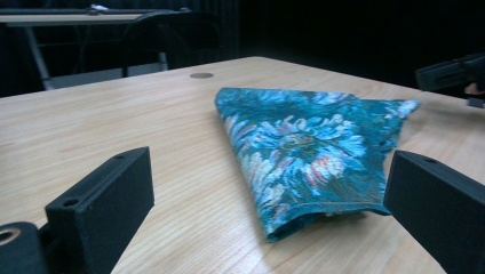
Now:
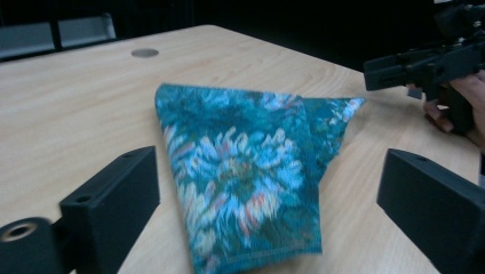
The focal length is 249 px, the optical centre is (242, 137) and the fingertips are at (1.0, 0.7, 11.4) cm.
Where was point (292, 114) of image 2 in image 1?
[347, 104]
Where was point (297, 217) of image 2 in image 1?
[363, 180]
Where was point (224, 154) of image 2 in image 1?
[285, 132]
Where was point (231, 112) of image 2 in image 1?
[287, 106]
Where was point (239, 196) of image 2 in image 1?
[304, 158]
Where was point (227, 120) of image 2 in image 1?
[284, 111]
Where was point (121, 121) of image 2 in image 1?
[185, 119]
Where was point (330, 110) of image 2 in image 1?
[384, 107]
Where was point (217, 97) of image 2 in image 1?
[273, 96]
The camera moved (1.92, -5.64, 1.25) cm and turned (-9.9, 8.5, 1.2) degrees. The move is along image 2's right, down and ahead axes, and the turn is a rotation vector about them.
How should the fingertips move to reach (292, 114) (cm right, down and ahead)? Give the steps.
Same point in image 1: (347, 104)
Lens distortion: small
With the camera's turn undone = (347, 104) rotated by (9.9, -8.5, -1.2) degrees = (308, 60)
Shift in y = 60 − 114 = -54 px
Pixels from centre = 60 − 137 = -77 px
Depth = (focal length × move down − pixels from centre × move ahead) / shift = (249 × (-5.64) − (-77) × 1.25) / (-54) = (-1404.36 − (-96.25)) / (-54) = -1308.11 / (-54) = 24.2 cm
Right of the camera = (x − centre x) × depth / focal length = (292 − 242) × 24.2 / 249 = 4.9 cm
Down from the camera = (y − centre y) × depth / focal length = (114 − 137) × 24.2 / 249 = -2.2 cm
From the fingertips = (right, down, depth) − fingertips = (4.9, -2.2, 24.2) − (1.0, 0.7, 11.4) = (3.9, -2.9, 12.8) cm
Between the fingers? no
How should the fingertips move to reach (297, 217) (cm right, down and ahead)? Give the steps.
Same point in image 1: (363, 180)
Lens distortion: small
With the camera's turn undone = (363, 180) rotated by (9.9, -8.5, -1.2) degrees = (319, 133)
Shift in y = 133 − 217 = -84 px
Pixels from centre = 133 − 137 = -4 px
Depth = (focal length × move down − pixels from centre × move ahead) / shift = (249 × (-5.64) − (-4) × 1.25) / (-84) = (-1404.36 − (-5)) / (-84) = -1399.36 / (-84) = 16.7 cm
Right of the camera = (x − centre x) × depth / focal length = (297 − 242) × 16.7 / 249 = 3.7 cm
Down from the camera = (y − centre y) × depth / focal length = (217 − 137) × 16.7 / 249 = 5.4 cm
From the fingertips = (right, down, depth) − fingertips = (3.7, 5.4, 16.7) − (1.0, 0.7, 11.4) = (2.7, 4.7, 5.3) cm
Between the fingers? no
